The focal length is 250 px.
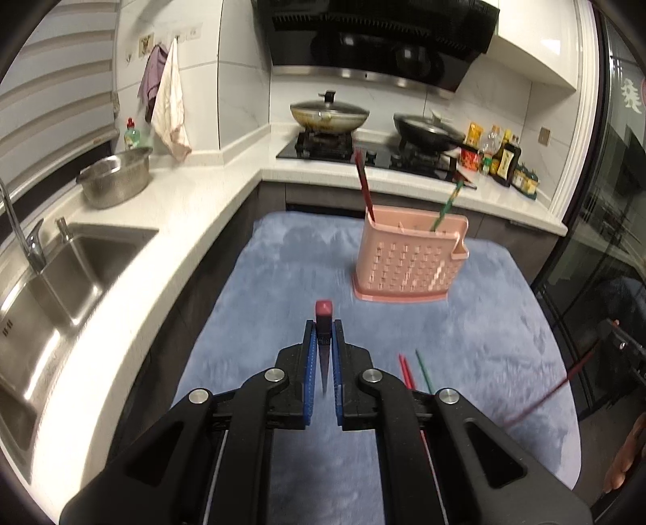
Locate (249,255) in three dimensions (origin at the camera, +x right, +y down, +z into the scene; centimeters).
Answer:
(-14.9, -1.3, 48.2)

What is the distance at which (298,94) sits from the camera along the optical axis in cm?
103.8

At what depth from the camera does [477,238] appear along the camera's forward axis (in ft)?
2.710

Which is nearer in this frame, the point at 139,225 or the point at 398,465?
the point at 398,465

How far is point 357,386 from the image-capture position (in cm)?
7.4

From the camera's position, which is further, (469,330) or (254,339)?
(469,330)

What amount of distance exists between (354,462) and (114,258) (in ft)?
1.732

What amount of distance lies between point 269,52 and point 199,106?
0.600 meters

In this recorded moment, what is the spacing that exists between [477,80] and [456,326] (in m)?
1.300

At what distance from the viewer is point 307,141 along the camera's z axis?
91.5 cm

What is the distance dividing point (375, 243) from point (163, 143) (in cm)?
80.9

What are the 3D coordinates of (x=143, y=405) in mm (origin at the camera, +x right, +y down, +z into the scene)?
(-260, 206, 241)

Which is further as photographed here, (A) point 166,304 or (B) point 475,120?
(B) point 475,120

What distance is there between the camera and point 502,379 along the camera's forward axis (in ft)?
0.980

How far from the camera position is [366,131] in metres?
1.126

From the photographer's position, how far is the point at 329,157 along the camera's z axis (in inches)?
32.60

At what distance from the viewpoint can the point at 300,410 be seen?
0.208ft
